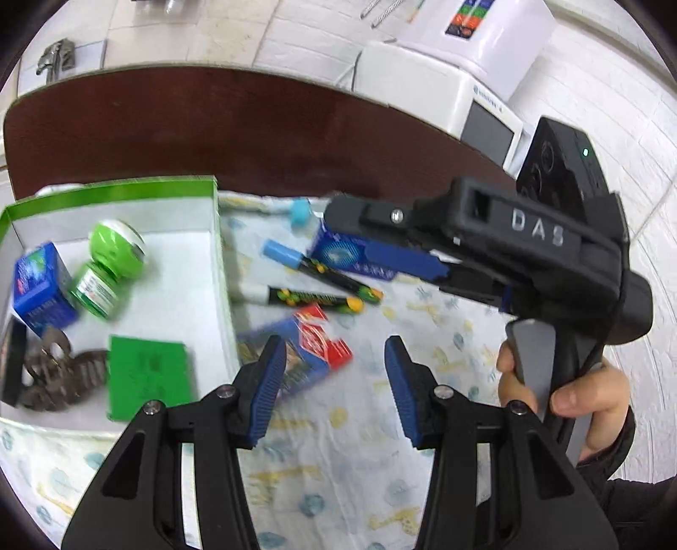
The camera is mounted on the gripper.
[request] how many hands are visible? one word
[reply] One
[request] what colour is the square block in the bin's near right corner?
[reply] The square block is green.
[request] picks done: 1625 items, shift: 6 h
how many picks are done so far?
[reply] 1625 items have been picked so far.
[request] how far the green packet at x=145, y=382 from point x=322, y=396
[reply] 5.3 in
[request] Which is nearer to us in this shot, the point at x=210, y=127 or the white appliance at x=466, y=84?
[reply] The point at x=210, y=127
[request] Under 20 in from the camera, the patterned cloth at x=359, y=464?
[reply] Yes
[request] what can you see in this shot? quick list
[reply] A green-rimmed white bin with a few small items in it, some markers, a blue and red packet, a blue box, a patterned cloth, and a hand holding a second gripper.
[request] Which one is more distant from the lens: the green packet at x=145, y=382 or point x=359, y=463?
[reply] Point x=359, y=463
